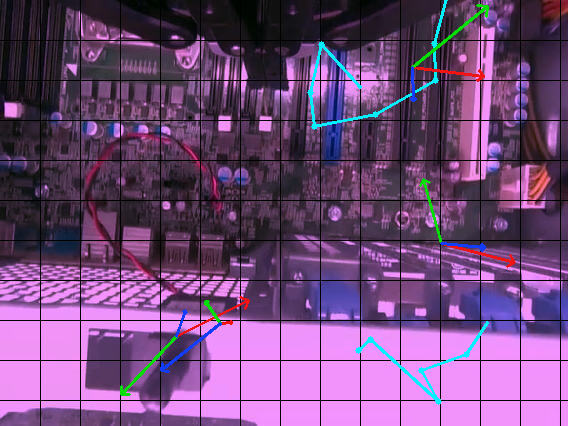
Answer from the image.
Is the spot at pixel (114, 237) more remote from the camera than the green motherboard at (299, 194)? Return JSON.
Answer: {"estimate": false}
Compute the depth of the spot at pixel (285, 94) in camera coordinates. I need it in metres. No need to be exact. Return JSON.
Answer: {"estimate_m": 0.20}
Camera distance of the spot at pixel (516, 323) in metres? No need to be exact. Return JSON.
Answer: {"estimate_m": 0.08}
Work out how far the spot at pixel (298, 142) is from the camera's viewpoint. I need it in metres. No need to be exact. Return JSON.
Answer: {"estimate_m": 0.20}
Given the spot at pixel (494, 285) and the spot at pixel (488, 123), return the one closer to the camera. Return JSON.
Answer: {"estimate": "spot at pixel (494, 285)"}
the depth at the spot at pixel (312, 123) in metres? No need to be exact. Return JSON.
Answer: {"estimate_m": 0.21}
